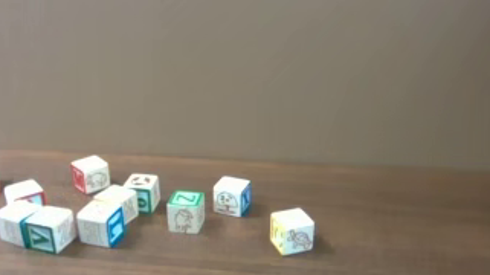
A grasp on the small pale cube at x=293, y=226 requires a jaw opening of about 3.9 centimeters.
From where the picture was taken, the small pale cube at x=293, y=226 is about 44.2 centimeters away.
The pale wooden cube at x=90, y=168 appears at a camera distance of 53.8 centimeters.
